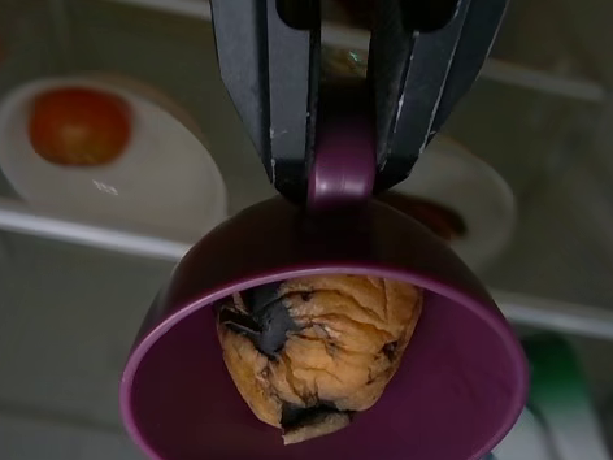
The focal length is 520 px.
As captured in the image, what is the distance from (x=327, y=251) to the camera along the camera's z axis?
8.7 centimetres

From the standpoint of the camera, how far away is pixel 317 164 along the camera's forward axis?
0.087 metres

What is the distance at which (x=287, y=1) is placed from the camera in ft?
0.221

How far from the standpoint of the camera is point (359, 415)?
16.5 cm

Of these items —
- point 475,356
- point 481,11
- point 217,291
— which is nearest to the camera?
point 481,11

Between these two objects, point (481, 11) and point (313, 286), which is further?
point (313, 286)

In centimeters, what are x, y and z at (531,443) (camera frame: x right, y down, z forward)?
(7.5, 7.1, 17.0)

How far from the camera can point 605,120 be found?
329 mm

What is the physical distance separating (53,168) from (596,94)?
0.331m

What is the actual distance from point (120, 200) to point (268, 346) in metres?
0.223

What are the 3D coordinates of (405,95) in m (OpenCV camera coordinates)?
(0.014, -0.019, 0.076)

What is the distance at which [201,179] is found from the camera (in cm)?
32.0

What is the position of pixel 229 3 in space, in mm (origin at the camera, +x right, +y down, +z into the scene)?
(-10, -29, 68)

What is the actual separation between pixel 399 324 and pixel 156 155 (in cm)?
23.2

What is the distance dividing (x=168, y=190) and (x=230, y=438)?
0.655 feet

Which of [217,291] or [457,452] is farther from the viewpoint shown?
[457,452]

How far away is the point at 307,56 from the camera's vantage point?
0.232ft

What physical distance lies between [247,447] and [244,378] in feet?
0.113

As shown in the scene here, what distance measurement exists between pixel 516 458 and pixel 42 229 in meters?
0.187

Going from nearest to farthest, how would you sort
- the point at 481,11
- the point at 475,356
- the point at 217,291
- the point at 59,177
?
the point at 481,11, the point at 217,291, the point at 475,356, the point at 59,177

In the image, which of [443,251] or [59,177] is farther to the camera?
[59,177]

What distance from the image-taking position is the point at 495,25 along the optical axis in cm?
7.0

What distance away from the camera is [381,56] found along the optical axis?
8.3 centimetres
